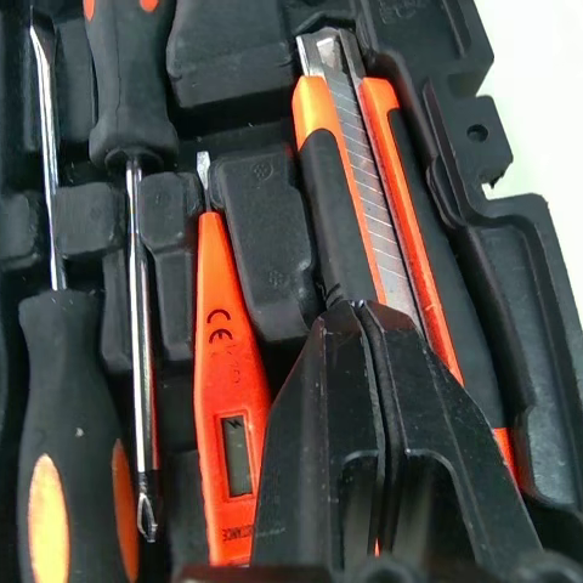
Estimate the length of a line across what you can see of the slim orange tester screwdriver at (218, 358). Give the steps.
Real size ~ 1.5 cm
Opposite edges: (196, 358), (259, 358)
Apparent size = 259 - 196 = 63 px
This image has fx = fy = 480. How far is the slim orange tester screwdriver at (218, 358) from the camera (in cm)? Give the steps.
Depth = focal length * real size / apparent size = 480 * 1.5 / 63 = 11.4 cm
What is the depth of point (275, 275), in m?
0.113
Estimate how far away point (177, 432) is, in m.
0.114
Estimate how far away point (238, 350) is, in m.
0.111
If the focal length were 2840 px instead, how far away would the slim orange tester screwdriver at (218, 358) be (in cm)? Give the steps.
Depth = focal length * real size / apparent size = 2840 * 1.5 / 63 = 67.6 cm
